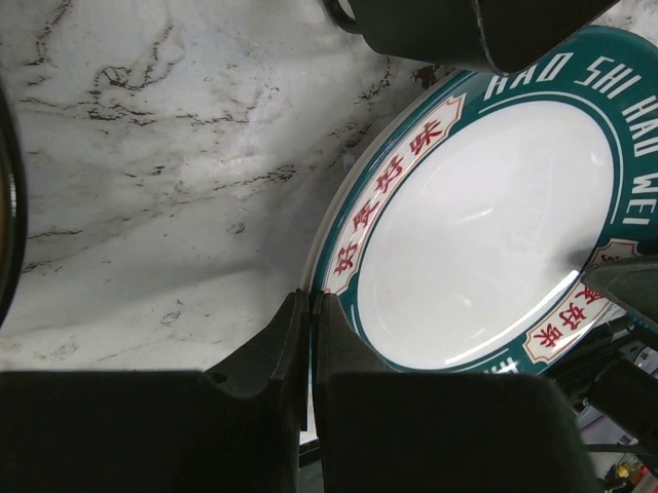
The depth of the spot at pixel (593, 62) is 15.4 cm.
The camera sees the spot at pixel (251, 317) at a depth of 17.9 cm.
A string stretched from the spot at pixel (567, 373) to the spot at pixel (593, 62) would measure 33.3 cm.
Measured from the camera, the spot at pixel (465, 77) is 13.0 cm away.
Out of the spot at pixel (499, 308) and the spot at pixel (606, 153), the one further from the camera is the spot at pixel (499, 308).
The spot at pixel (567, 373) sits 39.2 cm from the camera.
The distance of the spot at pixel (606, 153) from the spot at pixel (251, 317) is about 18.8 cm.
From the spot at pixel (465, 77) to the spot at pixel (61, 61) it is 11.8 cm.
